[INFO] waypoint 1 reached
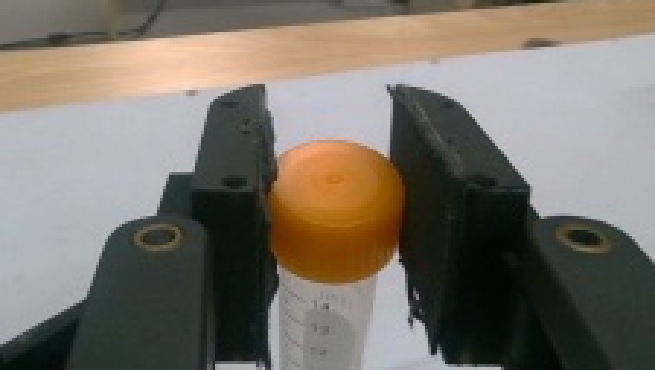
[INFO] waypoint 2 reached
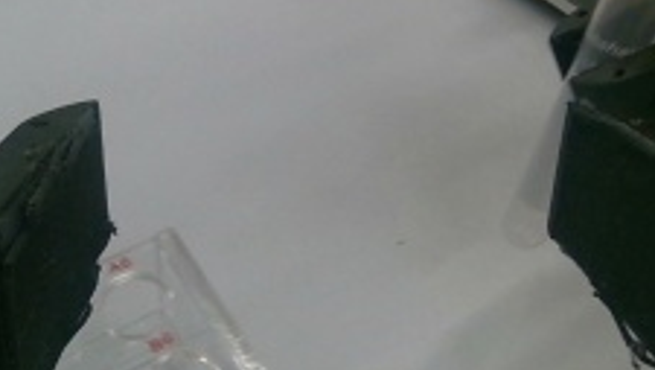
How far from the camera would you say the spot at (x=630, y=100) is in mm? About 166 mm
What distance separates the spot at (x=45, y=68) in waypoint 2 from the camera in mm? About 300 mm
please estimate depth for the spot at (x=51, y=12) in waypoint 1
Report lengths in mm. About 1690 mm
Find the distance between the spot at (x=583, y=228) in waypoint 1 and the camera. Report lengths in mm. About 77 mm
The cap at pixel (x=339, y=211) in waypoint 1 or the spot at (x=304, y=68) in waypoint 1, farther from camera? The spot at (x=304, y=68) in waypoint 1
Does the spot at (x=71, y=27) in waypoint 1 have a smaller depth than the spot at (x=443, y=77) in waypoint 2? Nope
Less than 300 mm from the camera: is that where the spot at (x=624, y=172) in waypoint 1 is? Nope
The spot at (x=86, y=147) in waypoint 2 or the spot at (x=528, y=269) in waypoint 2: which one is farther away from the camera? The spot at (x=528, y=269) in waypoint 2
